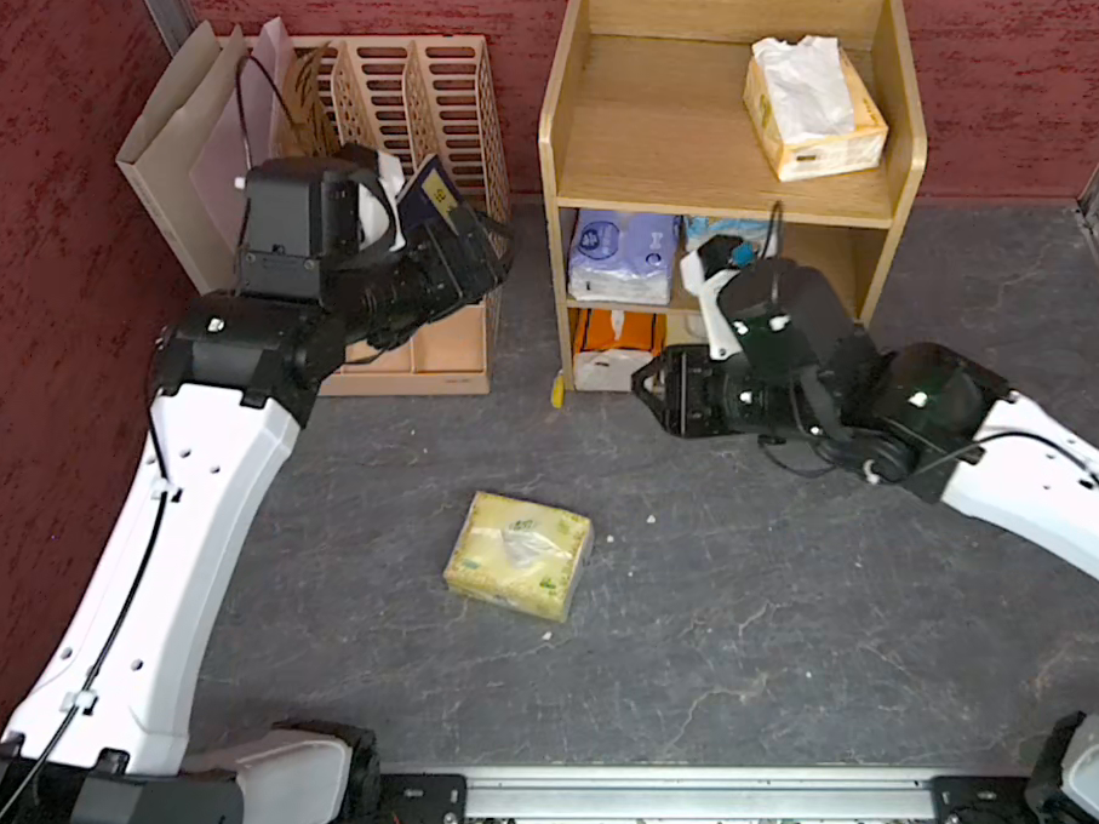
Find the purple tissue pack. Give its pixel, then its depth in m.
(614, 256), 0.869 m
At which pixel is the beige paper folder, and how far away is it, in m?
(195, 101), 0.899 m
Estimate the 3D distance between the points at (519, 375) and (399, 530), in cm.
22.4
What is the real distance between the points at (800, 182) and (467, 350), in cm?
45.2
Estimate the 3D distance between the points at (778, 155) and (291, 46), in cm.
59.5
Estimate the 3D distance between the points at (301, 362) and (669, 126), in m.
0.468
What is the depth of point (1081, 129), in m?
1.183
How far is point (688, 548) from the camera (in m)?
0.918
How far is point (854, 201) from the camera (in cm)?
79.3
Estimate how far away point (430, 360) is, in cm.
104.7
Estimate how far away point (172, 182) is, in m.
0.850
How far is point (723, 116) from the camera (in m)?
0.855
